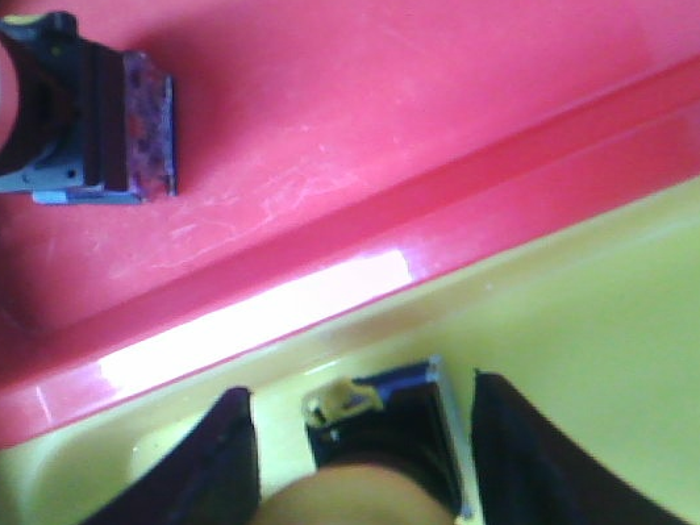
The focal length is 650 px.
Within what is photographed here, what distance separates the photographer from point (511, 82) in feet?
0.521

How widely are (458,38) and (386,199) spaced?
44 millimetres

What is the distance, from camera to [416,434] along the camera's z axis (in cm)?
13.4

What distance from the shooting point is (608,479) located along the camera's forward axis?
0.082m

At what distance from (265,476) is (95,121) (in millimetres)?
102

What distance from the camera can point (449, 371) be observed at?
16.8cm

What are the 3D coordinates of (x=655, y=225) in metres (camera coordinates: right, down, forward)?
(0.073, -0.009, 0.155)

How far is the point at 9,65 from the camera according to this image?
0.109 m

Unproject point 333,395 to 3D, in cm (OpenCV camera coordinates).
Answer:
(-0.3, 2.8, 13.7)

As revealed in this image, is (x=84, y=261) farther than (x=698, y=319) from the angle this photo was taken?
Yes

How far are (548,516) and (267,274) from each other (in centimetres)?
8.6

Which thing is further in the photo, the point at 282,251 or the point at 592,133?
the point at 282,251

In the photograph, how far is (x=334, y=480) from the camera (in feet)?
0.316

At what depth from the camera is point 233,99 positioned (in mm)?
172

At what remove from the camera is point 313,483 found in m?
0.097

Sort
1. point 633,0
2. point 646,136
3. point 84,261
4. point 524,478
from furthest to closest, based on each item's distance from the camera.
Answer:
1. point 84,261
2. point 633,0
3. point 646,136
4. point 524,478

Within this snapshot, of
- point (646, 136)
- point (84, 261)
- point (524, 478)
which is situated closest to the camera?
point (524, 478)

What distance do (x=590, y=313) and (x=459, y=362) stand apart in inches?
1.36

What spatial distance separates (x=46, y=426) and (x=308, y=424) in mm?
65

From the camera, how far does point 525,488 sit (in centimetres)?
8.8

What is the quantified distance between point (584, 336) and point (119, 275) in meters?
0.124

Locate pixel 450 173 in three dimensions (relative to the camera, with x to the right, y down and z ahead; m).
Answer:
(0.024, -0.022, 0.155)

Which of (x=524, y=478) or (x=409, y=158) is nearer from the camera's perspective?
(x=524, y=478)
